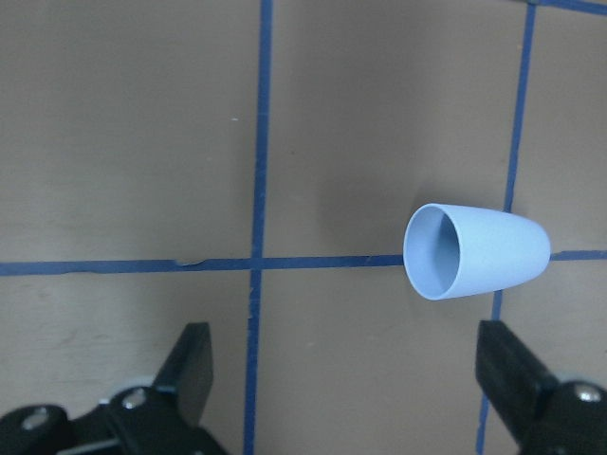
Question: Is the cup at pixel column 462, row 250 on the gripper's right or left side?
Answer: Right

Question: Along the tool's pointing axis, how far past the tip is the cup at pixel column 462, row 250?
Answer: 173 millimetres

